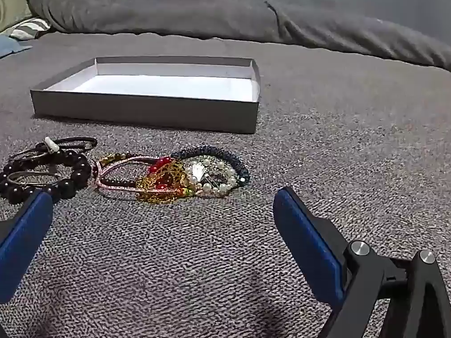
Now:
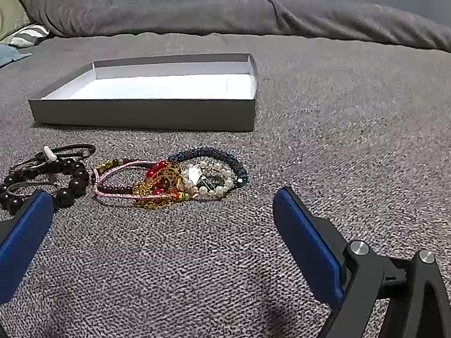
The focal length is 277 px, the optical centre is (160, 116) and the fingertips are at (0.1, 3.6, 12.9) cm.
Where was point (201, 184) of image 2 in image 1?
[205, 181]
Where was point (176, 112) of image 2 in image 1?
[179, 111]
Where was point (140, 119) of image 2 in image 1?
[142, 115]
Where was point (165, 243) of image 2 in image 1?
[169, 237]
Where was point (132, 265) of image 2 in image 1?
[137, 258]
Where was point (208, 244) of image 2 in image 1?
[212, 239]
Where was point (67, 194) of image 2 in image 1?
[69, 186]
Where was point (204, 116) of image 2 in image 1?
[207, 116]
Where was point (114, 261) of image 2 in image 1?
[118, 253]
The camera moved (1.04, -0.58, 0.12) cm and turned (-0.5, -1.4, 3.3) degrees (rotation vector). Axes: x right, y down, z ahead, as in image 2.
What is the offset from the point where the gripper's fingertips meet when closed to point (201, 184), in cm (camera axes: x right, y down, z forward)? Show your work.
Match in image 1: (205, 181)
Lens distortion: too large to triangulate
Estimated depth ≈ 20.0 cm
Right of the camera ≈ 3.1 cm
Down from the camera ≈ 5.1 cm
From the fingertips = (right, down, depth) − fingertips = (3.1, 5.1, 20.0) − (0.1, 3.6, 12.9) = (3.0, 1.5, 7.1) cm
Is that point where the fingertips would close? no
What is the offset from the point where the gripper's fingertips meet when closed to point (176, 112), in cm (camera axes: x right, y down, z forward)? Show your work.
Match in image 1: (179, 111)
Lens distortion: small
With the camera's turn undone = (179, 111) rotated by (0.5, 1.4, -3.3) degrees = (185, 107)
Shift in x = 185 − 176 = 9 px, too small to triangulate
Estimated depth ≈ 28.9 cm
Right of the camera = (x − centre x) × depth / focal length = (176 − 160) × 28.9 / 277 = 1.7 cm
Down from the camera = (y − centre y) × depth / focal length = (112 − 116) × 28.9 / 277 = -0.4 cm
From the fingertips = (right, down, depth) − fingertips = (1.7, -0.4, 28.9) − (0.1, 3.6, 12.9) = (1.6, -4.0, 16.0) cm
Is that point where the fingertips would close? no
